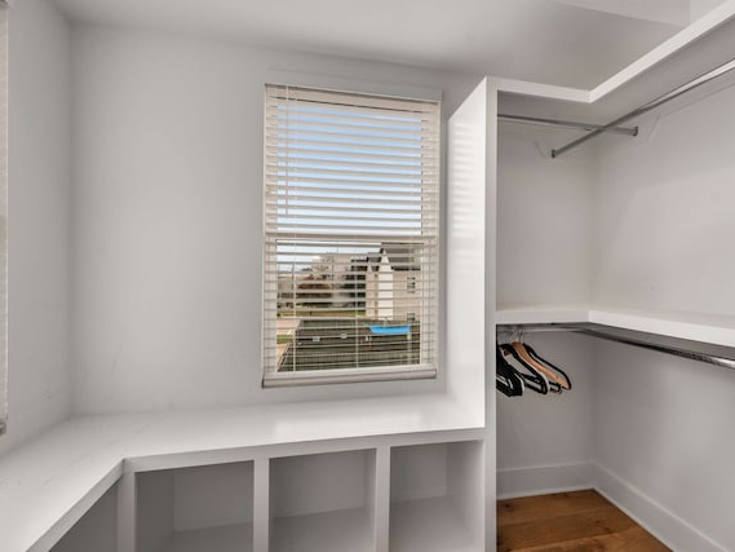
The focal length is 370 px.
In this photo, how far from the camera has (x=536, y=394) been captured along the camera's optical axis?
2019 mm

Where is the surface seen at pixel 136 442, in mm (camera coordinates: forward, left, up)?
(1379, 846, -611)

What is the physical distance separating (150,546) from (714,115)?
2.89 meters

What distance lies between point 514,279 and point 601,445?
1.06 meters

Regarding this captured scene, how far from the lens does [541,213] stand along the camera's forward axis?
2.03m

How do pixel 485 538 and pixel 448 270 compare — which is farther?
pixel 448 270

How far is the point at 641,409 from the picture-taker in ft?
5.92

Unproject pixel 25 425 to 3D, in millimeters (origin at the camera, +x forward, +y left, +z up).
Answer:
(1376, 1237, -543)

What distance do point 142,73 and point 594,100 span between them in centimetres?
193

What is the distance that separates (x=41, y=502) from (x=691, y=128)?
2.70 m

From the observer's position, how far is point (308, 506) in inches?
69.9

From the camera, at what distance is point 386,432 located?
4.70 feet

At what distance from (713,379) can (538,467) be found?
3.14 feet

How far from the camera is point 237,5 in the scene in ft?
4.82

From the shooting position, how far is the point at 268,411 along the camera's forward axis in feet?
5.46

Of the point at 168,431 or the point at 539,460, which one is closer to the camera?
the point at 168,431

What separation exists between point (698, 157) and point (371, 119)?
4.82ft

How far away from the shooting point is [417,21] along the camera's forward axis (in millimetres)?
1516

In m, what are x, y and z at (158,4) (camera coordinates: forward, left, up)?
(1.48, 0.82, 1.07)

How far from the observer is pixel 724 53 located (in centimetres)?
128
